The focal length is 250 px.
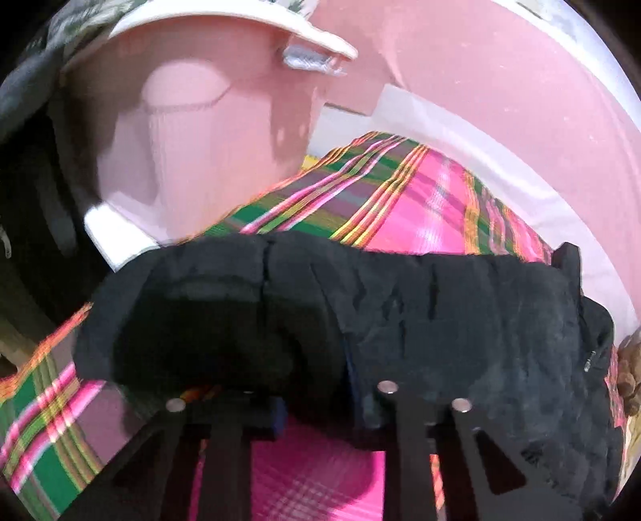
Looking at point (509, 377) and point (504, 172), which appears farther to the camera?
point (504, 172)

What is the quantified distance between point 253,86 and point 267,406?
27.8 centimetres

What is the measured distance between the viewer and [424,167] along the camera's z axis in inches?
16.35

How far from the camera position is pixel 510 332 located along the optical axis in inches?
4.90

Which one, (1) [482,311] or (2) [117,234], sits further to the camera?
(2) [117,234]

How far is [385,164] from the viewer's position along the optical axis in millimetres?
380

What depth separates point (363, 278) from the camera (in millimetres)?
151

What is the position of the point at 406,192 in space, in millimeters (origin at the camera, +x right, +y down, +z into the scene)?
(127, -117, 320)

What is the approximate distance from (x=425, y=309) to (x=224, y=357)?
0.378 feet

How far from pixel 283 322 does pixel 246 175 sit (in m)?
0.266

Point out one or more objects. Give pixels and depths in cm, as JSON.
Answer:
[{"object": "pink chair", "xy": [192, 132], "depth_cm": 18.2}]

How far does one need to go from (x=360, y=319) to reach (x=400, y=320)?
0.024 meters

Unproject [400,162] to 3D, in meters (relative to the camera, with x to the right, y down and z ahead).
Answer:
(0.152, -0.206, 0.396)

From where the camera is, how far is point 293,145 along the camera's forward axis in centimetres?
37.6

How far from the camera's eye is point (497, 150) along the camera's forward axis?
47.8 cm

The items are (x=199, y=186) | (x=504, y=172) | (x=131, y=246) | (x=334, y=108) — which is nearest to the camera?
(x=199, y=186)

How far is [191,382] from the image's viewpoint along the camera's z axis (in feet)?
0.322

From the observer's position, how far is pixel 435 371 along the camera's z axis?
0.382ft
